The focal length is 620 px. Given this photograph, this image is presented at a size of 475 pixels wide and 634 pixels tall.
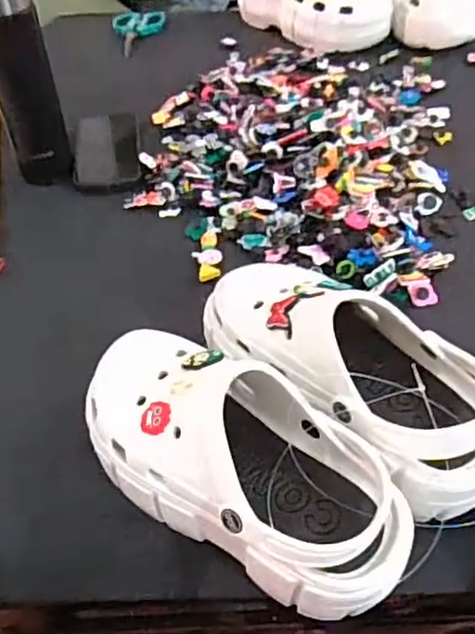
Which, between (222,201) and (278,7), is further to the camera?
(278,7)

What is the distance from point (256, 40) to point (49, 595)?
0.84 metres

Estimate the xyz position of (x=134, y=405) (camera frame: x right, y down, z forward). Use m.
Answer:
(-0.071, 0.061, 0.419)

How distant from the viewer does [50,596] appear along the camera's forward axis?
0.51 meters

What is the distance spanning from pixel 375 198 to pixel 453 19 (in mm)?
398

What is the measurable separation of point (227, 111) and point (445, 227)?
31.2 centimetres

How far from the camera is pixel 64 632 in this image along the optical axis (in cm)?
51.7

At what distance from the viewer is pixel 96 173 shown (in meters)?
0.77

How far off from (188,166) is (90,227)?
13.6cm

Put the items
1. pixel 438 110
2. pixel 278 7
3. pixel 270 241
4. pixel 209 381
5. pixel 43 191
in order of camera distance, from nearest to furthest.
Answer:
pixel 209 381
pixel 270 241
pixel 43 191
pixel 438 110
pixel 278 7

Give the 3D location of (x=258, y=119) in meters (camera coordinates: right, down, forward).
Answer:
(0.024, -0.229, 0.773)

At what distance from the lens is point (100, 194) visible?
71.4cm

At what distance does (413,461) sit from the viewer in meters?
0.39

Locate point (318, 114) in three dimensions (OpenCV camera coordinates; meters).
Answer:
(0.094, -0.231, 0.763)

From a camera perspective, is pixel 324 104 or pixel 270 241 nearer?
pixel 270 241

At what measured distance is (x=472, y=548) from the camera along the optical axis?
42.5 cm

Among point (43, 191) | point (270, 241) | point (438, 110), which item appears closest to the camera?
point (270, 241)

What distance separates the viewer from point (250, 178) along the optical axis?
0.71 m

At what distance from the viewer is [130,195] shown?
0.71 metres

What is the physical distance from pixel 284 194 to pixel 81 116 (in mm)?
319

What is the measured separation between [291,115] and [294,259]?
22.6 cm

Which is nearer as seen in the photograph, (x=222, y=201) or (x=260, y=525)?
(x=260, y=525)

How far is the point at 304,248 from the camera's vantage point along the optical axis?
0.63 m
